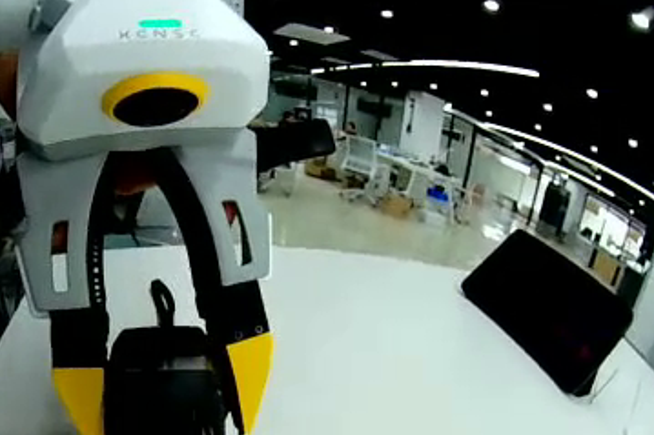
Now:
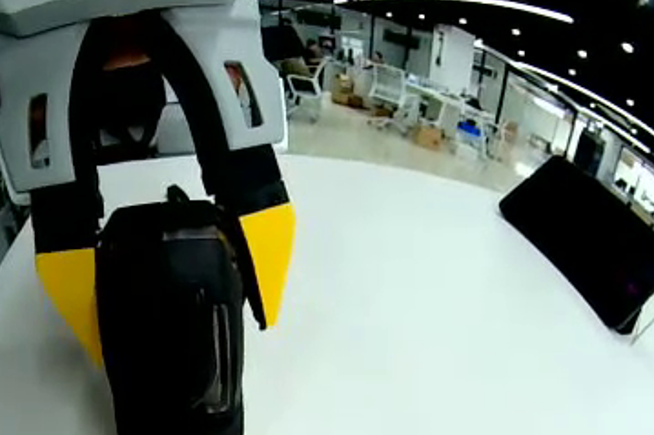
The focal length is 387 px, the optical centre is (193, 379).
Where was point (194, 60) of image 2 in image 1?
[196, 198]
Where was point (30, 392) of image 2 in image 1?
out of view
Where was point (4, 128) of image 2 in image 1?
[29, 248]
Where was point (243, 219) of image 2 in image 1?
[229, 347]
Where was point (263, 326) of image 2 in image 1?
[241, 433]
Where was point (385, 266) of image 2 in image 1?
[350, 360]
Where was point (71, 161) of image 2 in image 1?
[87, 287]
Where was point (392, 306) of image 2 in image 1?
[355, 399]
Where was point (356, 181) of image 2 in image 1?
[326, 272]
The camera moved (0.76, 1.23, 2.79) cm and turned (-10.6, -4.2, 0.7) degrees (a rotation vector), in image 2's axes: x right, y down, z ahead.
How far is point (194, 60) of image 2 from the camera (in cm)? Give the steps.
In image 1: (196, 198)
Lens distortion: too large to triangulate
Estimated depth ≈ 9.9 cm
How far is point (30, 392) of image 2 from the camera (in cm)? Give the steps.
In image 1: out of view, so can't triangulate
Estimated depth ≈ 18.8 cm
